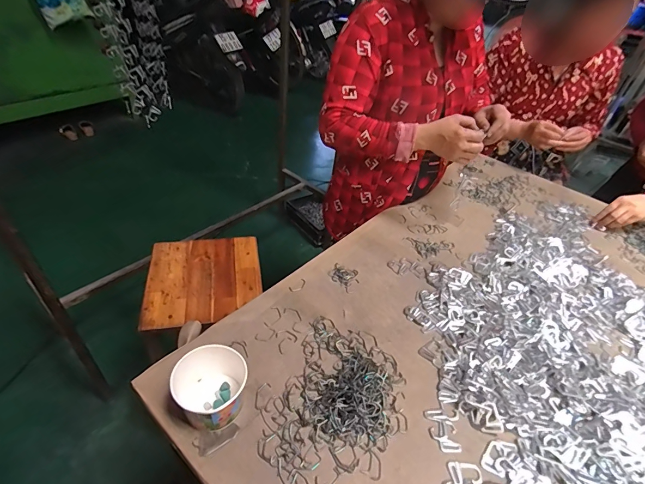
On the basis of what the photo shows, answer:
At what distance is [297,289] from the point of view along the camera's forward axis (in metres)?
0.694

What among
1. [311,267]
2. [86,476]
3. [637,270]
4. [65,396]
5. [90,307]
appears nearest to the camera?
[311,267]

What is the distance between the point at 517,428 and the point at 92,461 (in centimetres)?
131.1

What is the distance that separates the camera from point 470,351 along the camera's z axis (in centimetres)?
61.3

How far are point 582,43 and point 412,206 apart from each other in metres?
0.822

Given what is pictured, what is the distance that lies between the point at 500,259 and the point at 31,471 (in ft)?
5.058

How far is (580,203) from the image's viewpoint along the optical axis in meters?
1.063

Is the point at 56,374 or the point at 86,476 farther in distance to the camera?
the point at 56,374

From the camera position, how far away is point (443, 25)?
0.817 metres

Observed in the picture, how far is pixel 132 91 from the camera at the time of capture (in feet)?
3.731

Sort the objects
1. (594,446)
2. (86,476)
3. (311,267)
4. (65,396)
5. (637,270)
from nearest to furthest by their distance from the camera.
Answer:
1. (594,446)
2. (311,267)
3. (637,270)
4. (86,476)
5. (65,396)

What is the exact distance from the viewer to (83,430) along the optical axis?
1.234 metres

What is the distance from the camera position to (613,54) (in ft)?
3.972

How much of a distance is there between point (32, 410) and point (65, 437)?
0.177 meters

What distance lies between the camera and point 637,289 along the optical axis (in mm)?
762

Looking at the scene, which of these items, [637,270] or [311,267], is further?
[637,270]

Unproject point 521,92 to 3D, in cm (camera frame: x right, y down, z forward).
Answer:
(69.8, -52.2, 126.0)

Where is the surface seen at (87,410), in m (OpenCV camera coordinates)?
(-0.832, 0.596, 1.271)

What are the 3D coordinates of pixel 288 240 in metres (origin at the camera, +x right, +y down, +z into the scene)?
(-0.198, -0.011, 2.087)

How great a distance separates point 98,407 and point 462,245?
1.336 metres

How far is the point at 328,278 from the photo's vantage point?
0.724 meters

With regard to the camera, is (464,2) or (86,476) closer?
(464,2)

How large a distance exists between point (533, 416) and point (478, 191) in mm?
680
